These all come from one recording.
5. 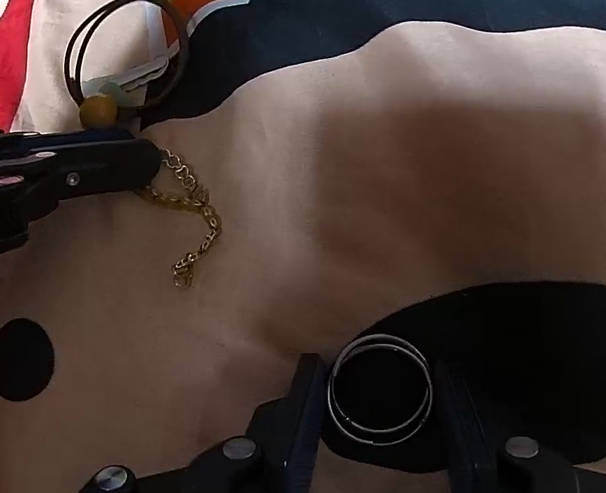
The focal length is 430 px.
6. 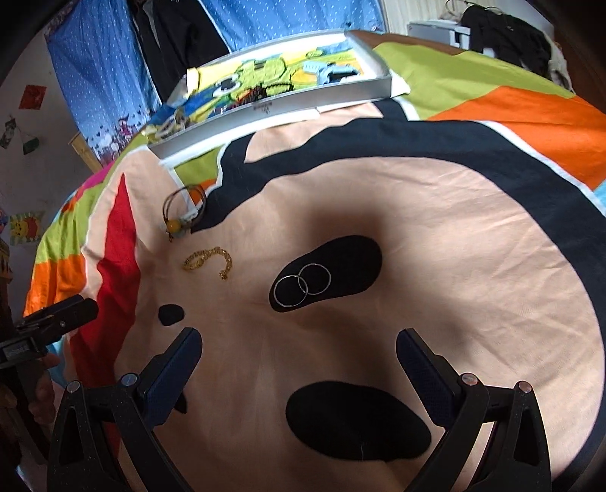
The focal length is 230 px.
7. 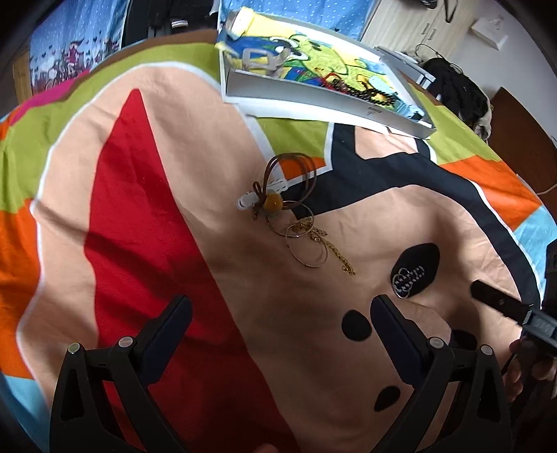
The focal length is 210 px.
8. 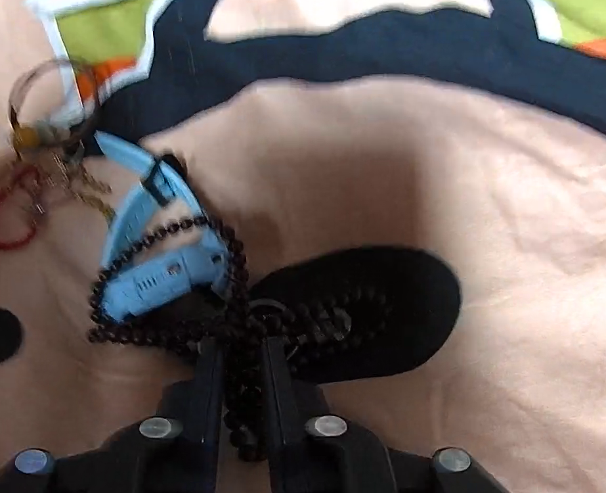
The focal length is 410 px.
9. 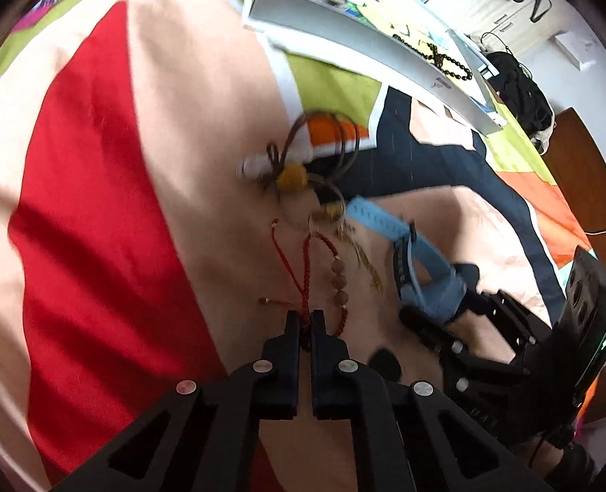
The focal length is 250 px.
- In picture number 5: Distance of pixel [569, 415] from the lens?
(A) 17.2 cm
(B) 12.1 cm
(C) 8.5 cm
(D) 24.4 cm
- C
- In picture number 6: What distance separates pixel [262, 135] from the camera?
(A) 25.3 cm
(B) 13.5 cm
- A
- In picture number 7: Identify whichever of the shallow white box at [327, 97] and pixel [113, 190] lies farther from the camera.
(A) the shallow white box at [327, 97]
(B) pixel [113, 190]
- A
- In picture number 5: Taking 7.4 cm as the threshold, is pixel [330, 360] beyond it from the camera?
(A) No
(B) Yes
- B
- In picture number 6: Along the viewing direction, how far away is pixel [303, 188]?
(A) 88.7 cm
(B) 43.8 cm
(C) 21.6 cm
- C
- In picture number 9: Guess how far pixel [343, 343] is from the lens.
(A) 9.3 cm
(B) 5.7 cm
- A
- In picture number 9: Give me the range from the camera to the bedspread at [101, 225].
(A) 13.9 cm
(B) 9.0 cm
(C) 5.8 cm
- B
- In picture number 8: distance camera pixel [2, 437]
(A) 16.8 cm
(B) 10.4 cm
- B
